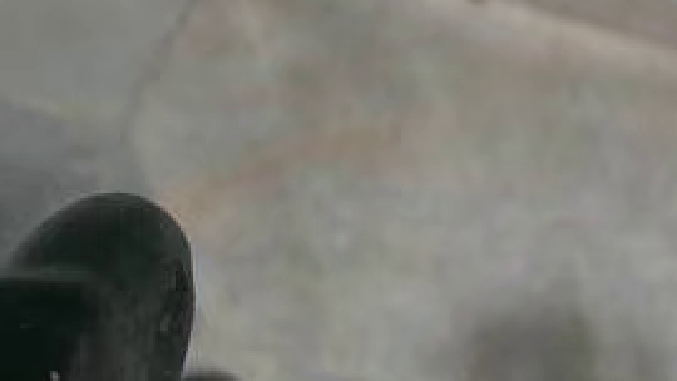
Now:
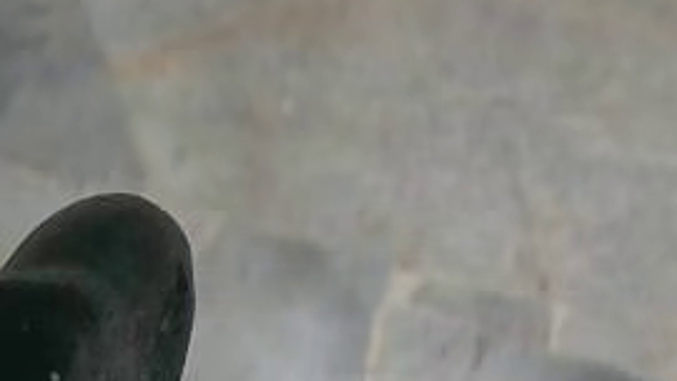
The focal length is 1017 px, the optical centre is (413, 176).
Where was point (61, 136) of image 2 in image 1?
hidden
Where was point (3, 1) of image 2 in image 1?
[53, 144]
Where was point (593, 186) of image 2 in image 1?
[657, 309]
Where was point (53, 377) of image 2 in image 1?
on the gripper
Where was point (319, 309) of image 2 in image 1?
out of view
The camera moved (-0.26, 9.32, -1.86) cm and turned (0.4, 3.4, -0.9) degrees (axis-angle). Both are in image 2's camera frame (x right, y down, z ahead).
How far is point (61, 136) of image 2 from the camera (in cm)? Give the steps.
In image 1: hidden, so can't triangulate
Depth: about 64.1 cm
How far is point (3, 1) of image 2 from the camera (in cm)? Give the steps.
In image 1: (53, 144)
Lens distortion: small
Corrected for the turn = (53, 144) rotated by (-0.4, -3.4, 0.9) degrees = (-16, 144)
Parallax in y = 144 - 1 = 143 px
Pixels from centre = 144 - 176 = -32 px
Depth = (focal length * move down - pixels from centre * move ahead) / parallax = (1017 * 9.32 - (-32) * (-1.86)) / 143 = (9478.44 - 59.52) / 143 = 9418.92 / 143 = 65.9 cm
